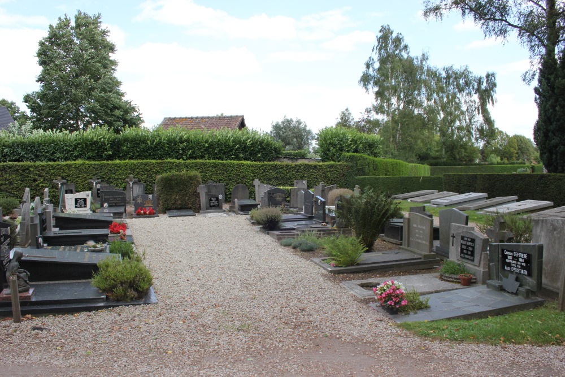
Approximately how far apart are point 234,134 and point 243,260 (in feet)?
49.4

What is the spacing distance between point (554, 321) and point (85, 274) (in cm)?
688

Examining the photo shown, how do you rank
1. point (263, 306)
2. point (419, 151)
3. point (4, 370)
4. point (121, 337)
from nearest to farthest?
point (4, 370)
point (121, 337)
point (263, 306)
point (419, 151)

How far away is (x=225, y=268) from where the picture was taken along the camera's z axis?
8211 mm

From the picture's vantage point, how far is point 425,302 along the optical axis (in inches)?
229

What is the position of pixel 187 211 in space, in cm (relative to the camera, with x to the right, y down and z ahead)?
(-381, 93, 1644)

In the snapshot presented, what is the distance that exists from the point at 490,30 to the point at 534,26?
444cm

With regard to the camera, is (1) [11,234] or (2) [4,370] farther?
(1) [11,234]

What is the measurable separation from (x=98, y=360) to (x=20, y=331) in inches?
56.3

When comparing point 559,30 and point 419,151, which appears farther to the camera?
point 419,151

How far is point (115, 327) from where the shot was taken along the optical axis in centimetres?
507

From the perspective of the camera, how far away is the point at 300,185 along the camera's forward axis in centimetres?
2055

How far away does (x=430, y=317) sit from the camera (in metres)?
5.36

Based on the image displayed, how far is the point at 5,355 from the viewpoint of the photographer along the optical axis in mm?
4266

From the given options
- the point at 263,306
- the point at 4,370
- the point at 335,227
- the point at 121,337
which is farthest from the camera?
the point at 335,227

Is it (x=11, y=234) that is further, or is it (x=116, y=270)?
(x=11, y=234)

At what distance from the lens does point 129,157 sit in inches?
832

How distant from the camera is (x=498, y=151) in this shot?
198 feet

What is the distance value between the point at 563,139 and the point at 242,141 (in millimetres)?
15210

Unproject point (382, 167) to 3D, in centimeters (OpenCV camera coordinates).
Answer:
(613, -129, 2514)

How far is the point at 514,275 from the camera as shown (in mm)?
6082

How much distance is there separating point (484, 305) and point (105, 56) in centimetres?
3209

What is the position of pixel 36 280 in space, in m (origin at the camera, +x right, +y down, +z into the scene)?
(-3.94, 1.47, 6.54)
